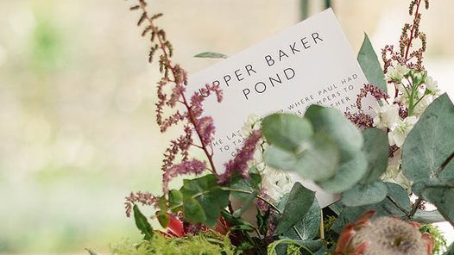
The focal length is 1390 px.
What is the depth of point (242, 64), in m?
1.011
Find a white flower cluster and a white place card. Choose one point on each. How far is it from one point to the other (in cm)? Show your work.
White flower cluster: pixel (403, 112), depth ≈ 99.5 cm
White place card: pixel (280, 79), depth ≈ 101.6 cm
Offset across the image ≈ 9.2 cm
Depth offset = 101.6 - 99.5 = 2.1 cm
Total distance = √(offset across the image² + depth offset²) = √(9.2² + 2.1²) = 9.4 cm
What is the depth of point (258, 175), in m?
0.965
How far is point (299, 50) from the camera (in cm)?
101.9
